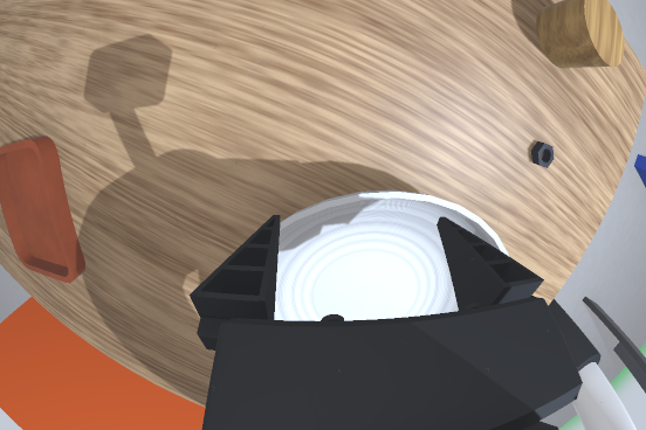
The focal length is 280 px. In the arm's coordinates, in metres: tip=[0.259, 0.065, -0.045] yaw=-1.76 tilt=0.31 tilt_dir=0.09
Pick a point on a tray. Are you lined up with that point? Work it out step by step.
Tray: pixel (34, 209)
Spot straight below the gripper: (357, 198)
Error right in the picture ~ -0.316 m
Error up in the picture ~ -0.040 m
Picture right, in the arm's axes = (cos(yaw), sin(yaw)) = (cos(-1.76), sin(-1.76)) = (-0.188, -0.982)
Picture up, in the arm's axes = (-sin(yaw), cos(yaw)) = (0.982, -0.188)
Move = error right * picture right + error up * picture up = -0.316 * (-0.188, -0.982) + (-0.040) * (0.982, -0.188) = (0.020, 0.318) m
New position = tip + move = (0.259, 0.065) + (0.020, 0.318) = (0.279, 0.383) m
Length of the move = sqrt(0.020**2 + 0.318**2) = 0.319 m
Lined up (within 0.02 m)? 0.319 >= 0.02, so no
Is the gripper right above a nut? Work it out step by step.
Nut: pixel (545, 155)
Spot straight below the gripper: (357, 198)
Error right in the picture ~ 0.144 m
Error up in the picture ~ 0.026 m
Picture right, in the arm's axes = (cos(yaw), sin(yaw)) = (cos(-1.76), sin(-1.76)) = (-0.188, -0.982)
Picture up, in the arm's axes = (-sin(yaw), cos(yaw)) = (0.982, -0.188)
Move = error right * picture right + error up * picture up = 0.144 * (-0.188, -0.982) + 0.026 * (0.982, -0.188) = (-0.002, -0.146) m
New position = tip + move = (0.259, 0.065) + (-0.002, -0.146) = (0.257, -0.081) m
Length of the move = sqrt((-0.002)**2 + (-0.146)**2) = 0.146 m
Lined up (within 0.02 m)? 0.146 >= 0.02, so no
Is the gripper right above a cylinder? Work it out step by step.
Cylinder: pixel (564, 41)
Spot straight below the gripper: (357, 198)
Error right in the picture ~ 0.134 m
Error up in the picture ~ 0.104 m
Picture right, in the arm's axes = (cos(yaw), sin(yaw)) = (cos(-1.76), sin(-1.76)) = (-0.188, -0.982)
Picture up, in the arm's axes = (-sin(yaw), cos(yaw)) = (0.982, -0.188)
Move = error right * picture right + error up * picture up = 0.134 * (-0.188, -0.982) + 0.104 * (0.982, -0.188) = (0.077, -0.151) m
New position = tip + move = (0.259, 0.065) + (0.077, -0.151) = (0.336, -0.086) m
Length of the move = sqrt(0.077**2 + (-0.151)**2) = 0.169 m
Lined up (within 0.02 m)? 0.169 >= 0.02, so no
